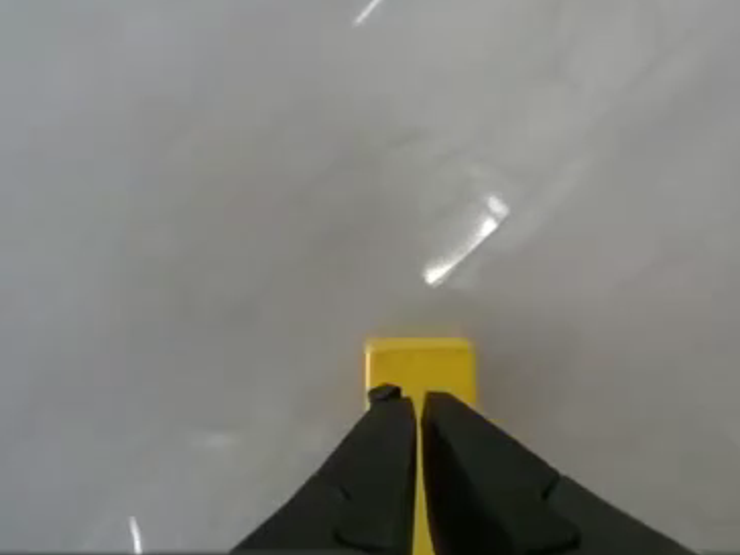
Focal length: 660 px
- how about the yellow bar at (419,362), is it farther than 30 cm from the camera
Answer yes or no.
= No
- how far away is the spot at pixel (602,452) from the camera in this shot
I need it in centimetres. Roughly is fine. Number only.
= 17
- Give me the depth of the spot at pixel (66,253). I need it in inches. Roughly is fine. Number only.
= 6
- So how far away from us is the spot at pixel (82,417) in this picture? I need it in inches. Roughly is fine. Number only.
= 7
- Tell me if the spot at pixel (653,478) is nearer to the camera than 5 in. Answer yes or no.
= No
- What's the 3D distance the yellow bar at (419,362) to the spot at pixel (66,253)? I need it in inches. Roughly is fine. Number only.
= 4
